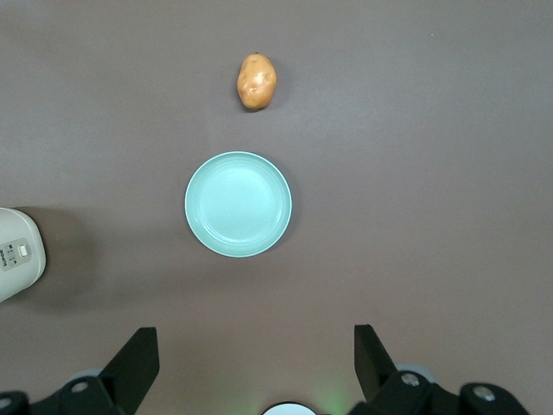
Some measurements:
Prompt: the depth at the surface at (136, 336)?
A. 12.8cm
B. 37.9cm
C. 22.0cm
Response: A

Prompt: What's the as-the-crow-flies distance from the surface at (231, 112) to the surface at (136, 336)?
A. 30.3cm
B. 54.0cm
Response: B

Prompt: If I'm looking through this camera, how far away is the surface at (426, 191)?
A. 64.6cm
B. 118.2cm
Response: A

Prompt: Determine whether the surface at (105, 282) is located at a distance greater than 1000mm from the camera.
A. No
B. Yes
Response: A

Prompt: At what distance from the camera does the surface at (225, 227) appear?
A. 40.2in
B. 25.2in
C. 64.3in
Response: B

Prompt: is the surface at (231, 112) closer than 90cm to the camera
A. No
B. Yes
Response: B

